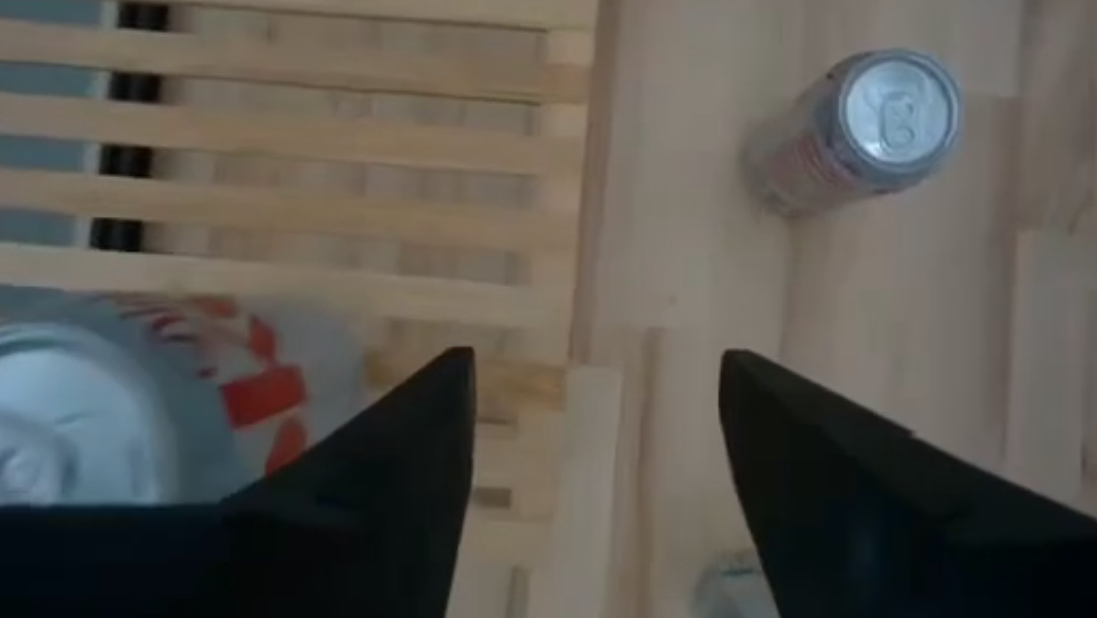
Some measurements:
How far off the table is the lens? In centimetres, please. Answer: 41.5 cm.
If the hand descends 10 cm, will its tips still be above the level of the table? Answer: Yes.
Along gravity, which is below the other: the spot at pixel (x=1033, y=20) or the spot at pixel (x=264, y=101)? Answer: The spot at pixel (x=1033, y=20).
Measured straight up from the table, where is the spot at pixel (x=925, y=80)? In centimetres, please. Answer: 12.3 cm.
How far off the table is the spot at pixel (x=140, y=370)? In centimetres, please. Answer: 28.5 cm.
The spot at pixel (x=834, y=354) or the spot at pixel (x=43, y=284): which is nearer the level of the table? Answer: The spot at pixel (x=834, y=354).
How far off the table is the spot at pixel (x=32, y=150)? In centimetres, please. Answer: 16.5 cm.
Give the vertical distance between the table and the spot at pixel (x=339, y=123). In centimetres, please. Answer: 16.9 cm.
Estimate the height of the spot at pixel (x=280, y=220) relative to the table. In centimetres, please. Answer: 16.9 cm.
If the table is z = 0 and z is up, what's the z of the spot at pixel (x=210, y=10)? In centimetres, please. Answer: 16.3 cm.
